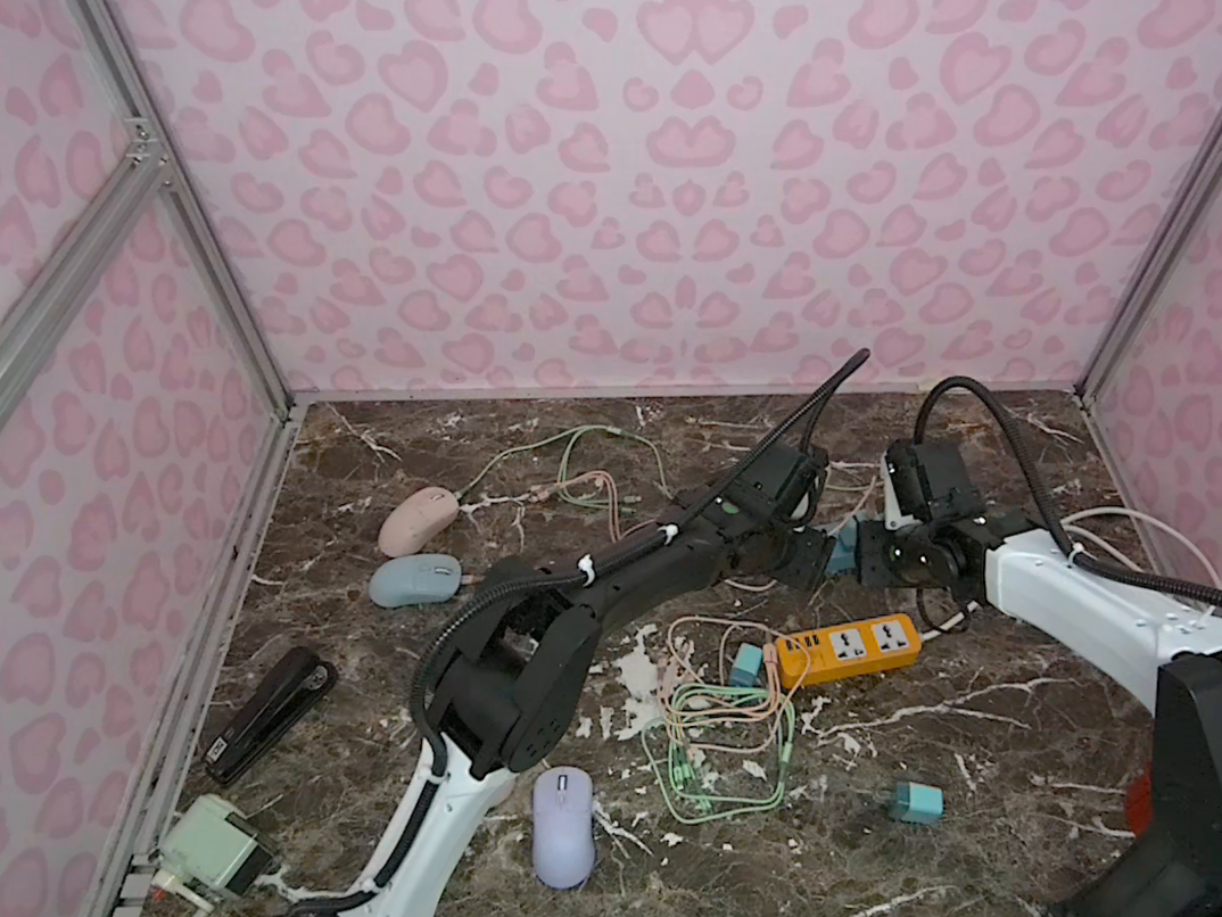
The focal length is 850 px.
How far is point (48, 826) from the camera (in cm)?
80.7
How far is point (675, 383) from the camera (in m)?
1.27
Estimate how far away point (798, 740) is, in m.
0.90
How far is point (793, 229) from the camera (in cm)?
108.1
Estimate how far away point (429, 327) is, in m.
1.19
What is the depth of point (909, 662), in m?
0.96
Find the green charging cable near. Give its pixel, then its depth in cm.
(655, 749), 90.2 cm
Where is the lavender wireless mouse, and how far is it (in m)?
(563, 795), 0.843 m
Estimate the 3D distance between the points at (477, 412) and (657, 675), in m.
0.49
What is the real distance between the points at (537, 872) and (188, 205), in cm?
84.2
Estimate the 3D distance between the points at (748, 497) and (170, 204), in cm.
76.1
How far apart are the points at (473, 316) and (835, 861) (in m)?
0.81
